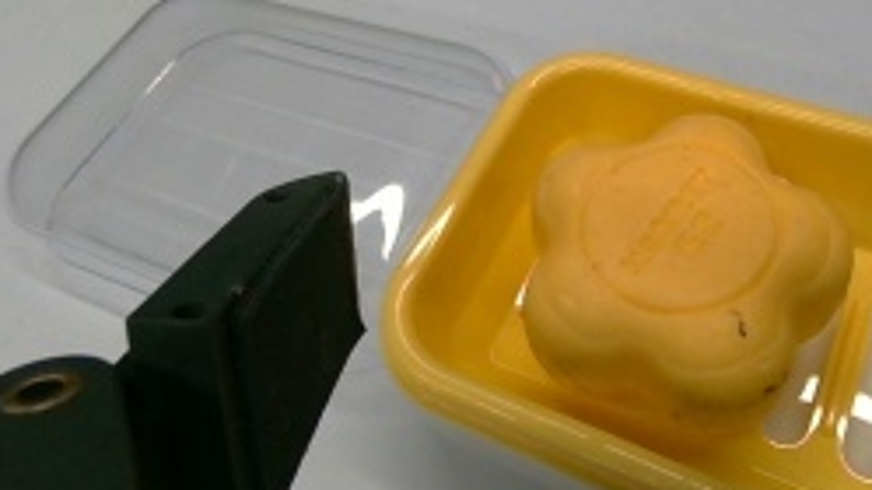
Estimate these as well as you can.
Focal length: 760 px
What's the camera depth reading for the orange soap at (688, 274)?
About 137 mm
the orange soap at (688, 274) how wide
About 60 mm
